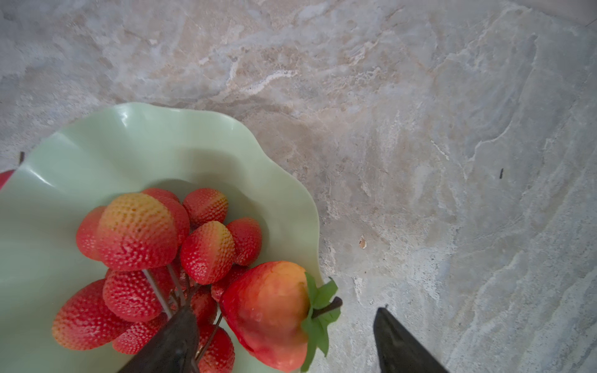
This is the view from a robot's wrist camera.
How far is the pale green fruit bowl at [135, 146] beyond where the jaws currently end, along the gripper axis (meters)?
0.096 meters
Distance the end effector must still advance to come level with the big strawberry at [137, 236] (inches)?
0.9 inches
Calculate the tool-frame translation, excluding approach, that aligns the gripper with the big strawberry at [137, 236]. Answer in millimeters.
left: 79 millimeters, then up: 22 millimeters
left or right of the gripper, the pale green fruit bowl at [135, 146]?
left
